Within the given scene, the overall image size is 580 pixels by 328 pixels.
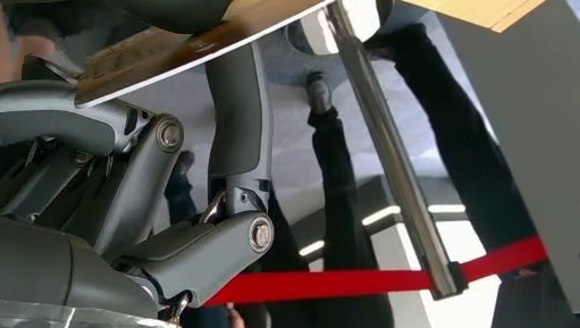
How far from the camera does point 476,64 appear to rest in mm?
1014

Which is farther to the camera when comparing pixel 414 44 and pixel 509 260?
pixel 414 44

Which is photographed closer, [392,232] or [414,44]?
[414,44]

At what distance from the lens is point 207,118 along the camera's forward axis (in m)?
2.081

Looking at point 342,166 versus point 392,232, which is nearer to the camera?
point 342,166

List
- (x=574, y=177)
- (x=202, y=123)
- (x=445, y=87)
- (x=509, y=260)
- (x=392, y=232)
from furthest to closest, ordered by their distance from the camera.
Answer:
(x=392, y=232), (x=202, y=123), (x=445, y=87), (x=509, y=260), (x=574, y=177)

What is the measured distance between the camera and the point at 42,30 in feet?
3.834

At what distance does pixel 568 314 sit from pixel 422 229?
468mm

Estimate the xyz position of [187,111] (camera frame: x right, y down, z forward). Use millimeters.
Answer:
(-426, -218, 1989)

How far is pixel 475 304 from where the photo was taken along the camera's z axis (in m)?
3.248

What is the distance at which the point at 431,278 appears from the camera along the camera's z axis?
1277 millimetres

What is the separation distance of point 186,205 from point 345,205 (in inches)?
37.09

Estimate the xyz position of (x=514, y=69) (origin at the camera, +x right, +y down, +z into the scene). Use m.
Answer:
(0.415, -0.178, 0.966)

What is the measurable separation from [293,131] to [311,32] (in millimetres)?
805

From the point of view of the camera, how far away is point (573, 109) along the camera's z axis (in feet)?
2.951

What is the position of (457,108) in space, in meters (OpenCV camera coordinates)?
(0.501, -0.172, 1.555)

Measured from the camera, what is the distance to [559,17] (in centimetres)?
93.9

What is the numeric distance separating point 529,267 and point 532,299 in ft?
0.643

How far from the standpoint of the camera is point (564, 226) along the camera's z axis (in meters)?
0.873

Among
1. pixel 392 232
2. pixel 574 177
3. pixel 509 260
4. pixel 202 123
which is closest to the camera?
pixel 574 177

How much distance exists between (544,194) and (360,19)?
95.2 centimetres

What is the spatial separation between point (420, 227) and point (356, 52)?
56.9 cm

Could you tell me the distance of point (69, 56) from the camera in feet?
4.549
